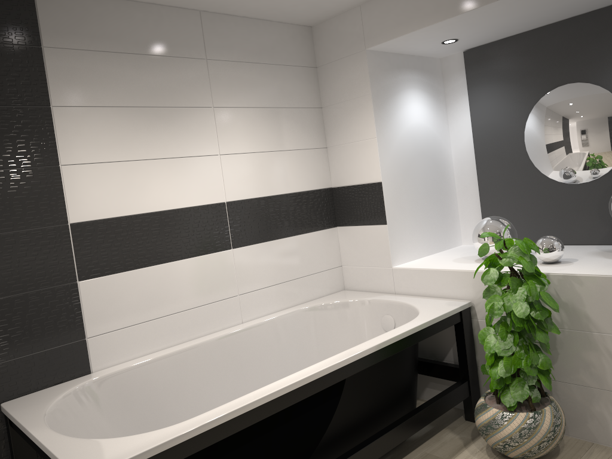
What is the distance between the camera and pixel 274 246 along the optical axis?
3354mm

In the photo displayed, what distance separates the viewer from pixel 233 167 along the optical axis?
3176mm

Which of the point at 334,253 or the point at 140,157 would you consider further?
the point at 334,253

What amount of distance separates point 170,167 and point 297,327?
1258 millimetres

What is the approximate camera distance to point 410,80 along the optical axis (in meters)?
3.64

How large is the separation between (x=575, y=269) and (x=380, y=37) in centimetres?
173

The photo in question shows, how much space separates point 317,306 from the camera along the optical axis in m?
3.41

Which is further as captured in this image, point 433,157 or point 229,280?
point 433,157

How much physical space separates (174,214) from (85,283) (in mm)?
585

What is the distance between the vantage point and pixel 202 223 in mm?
3015

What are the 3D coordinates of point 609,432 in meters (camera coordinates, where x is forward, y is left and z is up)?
(2.55, -1.46, -1.06)

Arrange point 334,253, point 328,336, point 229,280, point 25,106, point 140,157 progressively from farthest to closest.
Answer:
point 334,253 > point 328,336 > point 229,280 > point 140,157 > point 25,106

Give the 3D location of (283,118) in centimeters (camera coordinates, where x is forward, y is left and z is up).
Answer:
(346, 15, 61)

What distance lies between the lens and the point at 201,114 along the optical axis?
304 cm

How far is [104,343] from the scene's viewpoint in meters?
2.61

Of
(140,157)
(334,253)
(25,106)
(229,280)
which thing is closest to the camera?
(25,106)

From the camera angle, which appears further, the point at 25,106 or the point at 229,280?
the point at 229,280

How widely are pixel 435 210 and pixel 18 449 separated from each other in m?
2.83

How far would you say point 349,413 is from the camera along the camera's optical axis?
96.9 inches

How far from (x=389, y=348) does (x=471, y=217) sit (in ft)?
5.59

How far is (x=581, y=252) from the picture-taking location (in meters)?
3.10

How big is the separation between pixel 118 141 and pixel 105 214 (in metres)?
0.38

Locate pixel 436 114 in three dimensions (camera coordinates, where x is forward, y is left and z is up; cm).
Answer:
(384, -95, 71)
